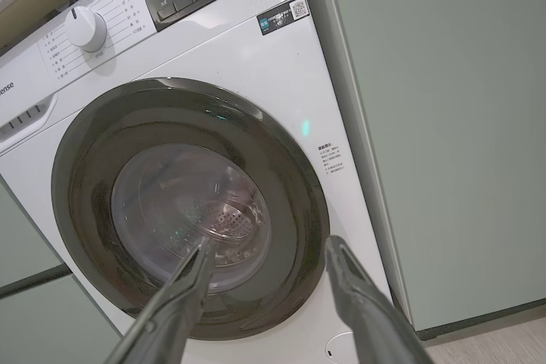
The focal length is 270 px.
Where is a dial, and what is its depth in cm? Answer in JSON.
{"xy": [85, 26], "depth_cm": 38.6}
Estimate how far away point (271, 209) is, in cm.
45.0
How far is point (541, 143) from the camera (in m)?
0.42
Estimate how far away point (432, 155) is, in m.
0.44
